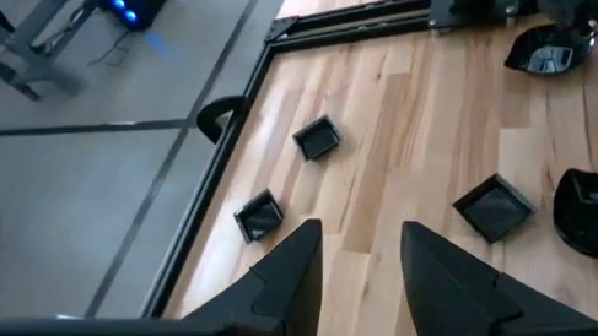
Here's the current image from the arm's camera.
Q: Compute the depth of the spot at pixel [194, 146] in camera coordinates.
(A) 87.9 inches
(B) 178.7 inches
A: (A) 87.9 inches
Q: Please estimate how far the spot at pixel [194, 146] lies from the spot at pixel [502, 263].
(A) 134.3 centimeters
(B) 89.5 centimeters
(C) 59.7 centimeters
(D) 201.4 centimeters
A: (D) 201.4 centimeters
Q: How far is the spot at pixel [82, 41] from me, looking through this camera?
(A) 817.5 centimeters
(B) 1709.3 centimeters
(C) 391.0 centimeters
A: (C) 391.0 centimeters
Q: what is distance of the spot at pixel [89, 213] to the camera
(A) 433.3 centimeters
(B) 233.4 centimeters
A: (B) 233.4 centimeters
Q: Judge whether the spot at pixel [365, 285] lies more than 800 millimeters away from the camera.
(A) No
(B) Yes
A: (A) No
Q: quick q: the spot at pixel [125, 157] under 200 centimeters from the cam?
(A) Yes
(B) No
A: (B) No
